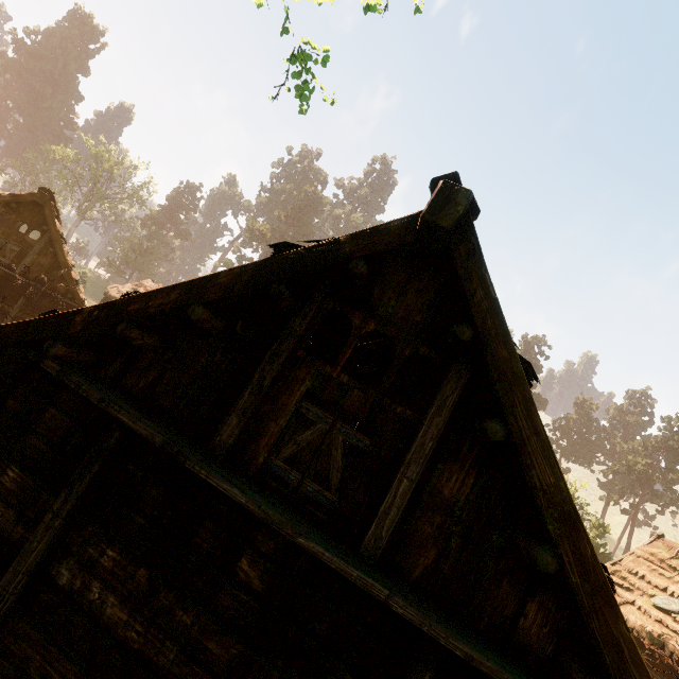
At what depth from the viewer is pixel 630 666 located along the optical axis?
2.90m

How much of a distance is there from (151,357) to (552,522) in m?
4.97

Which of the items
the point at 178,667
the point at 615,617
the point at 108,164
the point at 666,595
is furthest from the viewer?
the point at 108,164

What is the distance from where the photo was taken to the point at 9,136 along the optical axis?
6103 cm

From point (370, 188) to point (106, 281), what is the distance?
191ft

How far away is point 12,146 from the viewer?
61844mm

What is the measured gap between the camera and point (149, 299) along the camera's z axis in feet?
13.6

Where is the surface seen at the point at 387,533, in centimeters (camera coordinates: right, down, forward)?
(53, 211, 370)

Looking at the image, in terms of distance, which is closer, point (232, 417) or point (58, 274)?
point (232, 417)

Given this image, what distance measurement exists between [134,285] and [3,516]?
33695 millimetres

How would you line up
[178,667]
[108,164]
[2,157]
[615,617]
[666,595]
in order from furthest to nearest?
1. [2,157]
2. [108,164]
3. [666,595]
4. [178,667]
5. [615,617]

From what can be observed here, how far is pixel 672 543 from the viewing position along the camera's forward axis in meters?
18.8

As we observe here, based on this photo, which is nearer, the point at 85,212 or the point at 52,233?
the point at 52,233

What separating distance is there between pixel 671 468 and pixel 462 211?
63.2 meters

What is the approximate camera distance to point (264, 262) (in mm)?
4133

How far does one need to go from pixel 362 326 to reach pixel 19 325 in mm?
4260

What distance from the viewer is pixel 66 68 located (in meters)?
63.0

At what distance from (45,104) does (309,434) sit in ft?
295

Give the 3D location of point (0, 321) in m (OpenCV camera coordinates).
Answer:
(-16.80, -0.87, 16.83)

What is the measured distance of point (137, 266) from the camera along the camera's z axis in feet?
181

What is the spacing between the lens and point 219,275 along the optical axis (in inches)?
163

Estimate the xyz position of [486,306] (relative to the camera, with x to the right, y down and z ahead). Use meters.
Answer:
(1.62, -0.37, 3.75)
